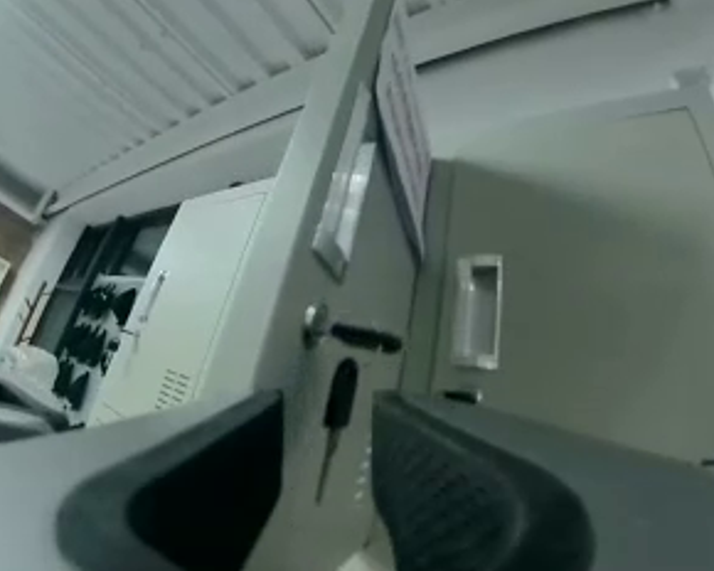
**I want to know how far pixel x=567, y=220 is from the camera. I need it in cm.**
31.9 centimetres

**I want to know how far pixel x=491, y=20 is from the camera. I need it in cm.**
100.3 centimetres

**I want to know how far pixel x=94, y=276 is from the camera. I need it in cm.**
281.0 centimetres

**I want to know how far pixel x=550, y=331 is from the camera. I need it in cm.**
29.6 centimetres

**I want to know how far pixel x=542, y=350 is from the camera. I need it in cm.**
29.3 centimetres

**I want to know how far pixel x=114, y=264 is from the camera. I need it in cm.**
289.3 centimetres

